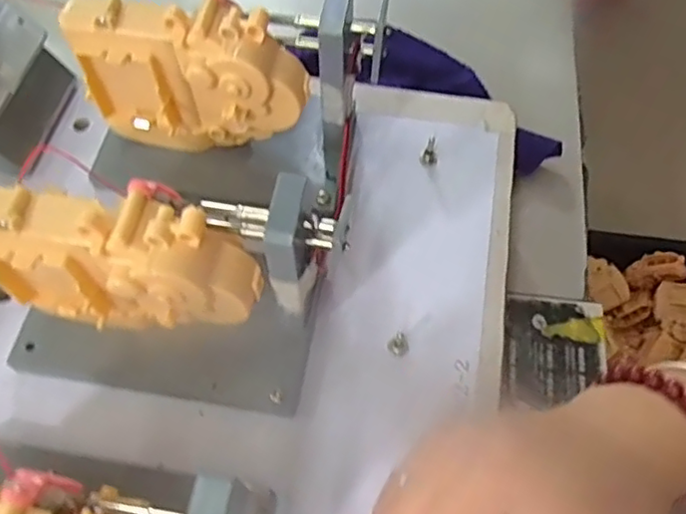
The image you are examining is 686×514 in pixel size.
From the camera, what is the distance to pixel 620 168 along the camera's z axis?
1.618m

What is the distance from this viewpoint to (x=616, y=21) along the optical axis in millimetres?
1548

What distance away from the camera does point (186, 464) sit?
0.239 m

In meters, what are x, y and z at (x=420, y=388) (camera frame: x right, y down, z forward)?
(0.032, 0.055, 0.256)

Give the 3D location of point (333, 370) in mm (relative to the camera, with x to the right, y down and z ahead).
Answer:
(-4, 48, 259)

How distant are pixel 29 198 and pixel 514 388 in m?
0.250

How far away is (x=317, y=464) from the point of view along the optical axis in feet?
0.779

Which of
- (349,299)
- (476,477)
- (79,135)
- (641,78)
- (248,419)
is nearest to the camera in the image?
(476,477)

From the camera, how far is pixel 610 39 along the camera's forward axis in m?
1.564

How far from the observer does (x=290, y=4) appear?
1.698 ft

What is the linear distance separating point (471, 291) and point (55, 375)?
183mm

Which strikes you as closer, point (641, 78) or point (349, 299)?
point (349, 299)

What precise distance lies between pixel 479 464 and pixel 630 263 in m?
0.932

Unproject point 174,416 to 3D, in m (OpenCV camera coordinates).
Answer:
(-0.069, 0.066, 0.251)

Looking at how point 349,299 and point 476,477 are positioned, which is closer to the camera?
point 476,477

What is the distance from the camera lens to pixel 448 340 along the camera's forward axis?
26.6cm

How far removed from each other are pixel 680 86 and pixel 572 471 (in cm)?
161.7

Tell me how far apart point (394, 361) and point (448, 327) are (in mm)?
29

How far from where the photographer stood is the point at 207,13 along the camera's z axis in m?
0.247

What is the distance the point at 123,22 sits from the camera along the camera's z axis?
0.822ft

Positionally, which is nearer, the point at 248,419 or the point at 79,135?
the point at 248,419

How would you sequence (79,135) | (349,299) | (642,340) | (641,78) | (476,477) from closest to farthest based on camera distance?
(476,477) → (349,299) → (79,135) → (642,340) → (641,78)
